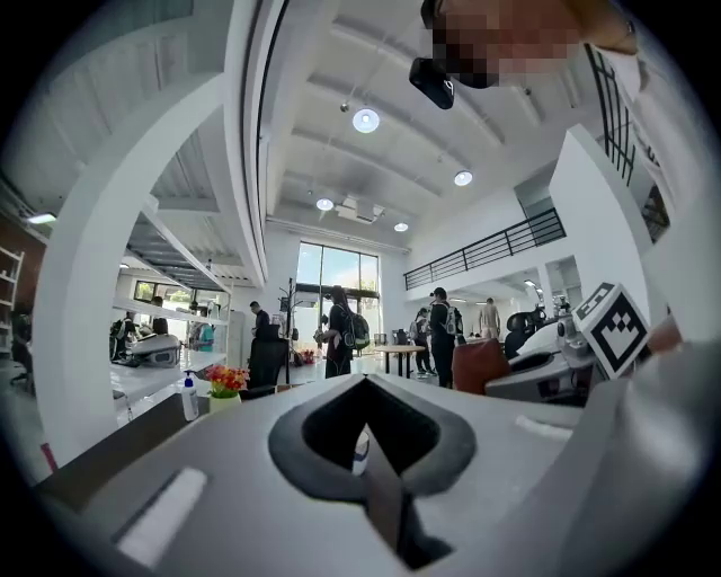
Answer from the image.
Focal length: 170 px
Depth of the spot at x=389, y=206 from the viewer? Roughly is fine.
=> 5.6m.
Depth-wise, which is further back, the spot at x=302, y=299 or the spot at x=375, y=237?
=> The spot at x=375, y=237.
Between the spot at x=343, y=218 and the spot at x=389, y=206, how far is it? Roughly is fine.
=> 1.8m.
The spot at x=340, y=222 vs the spot at x=238, y=240: is the first one nearer the camera? Yes or no?
=> No.
Is the spot at x=343, y=218 more remote from the camera than the spot at x=456, y=321? Yes or no?
=> Yes.
